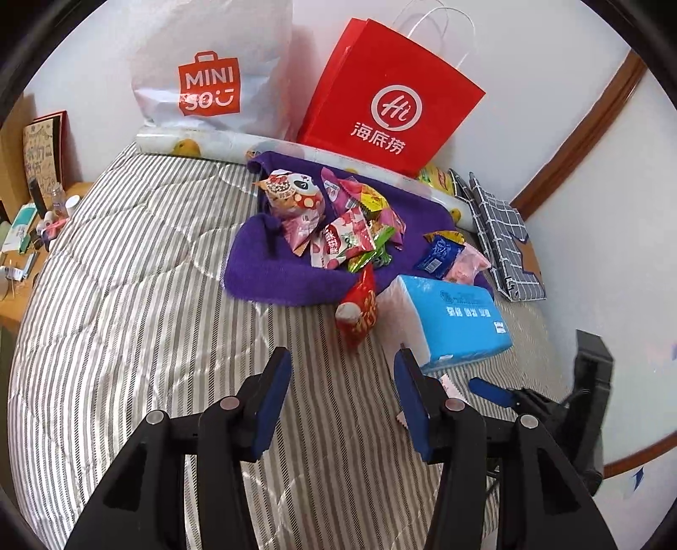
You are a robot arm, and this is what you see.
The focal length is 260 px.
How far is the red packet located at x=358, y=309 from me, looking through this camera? 21.2 centimeters
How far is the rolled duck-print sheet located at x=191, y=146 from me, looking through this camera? 27.3 centimeters
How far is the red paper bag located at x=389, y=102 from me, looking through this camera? 33.2 centimeters
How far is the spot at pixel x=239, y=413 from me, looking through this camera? 6.8 centimeters
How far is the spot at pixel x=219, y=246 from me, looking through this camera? 24.1 centimeters
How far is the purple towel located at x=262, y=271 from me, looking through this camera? 20.7 centimeters
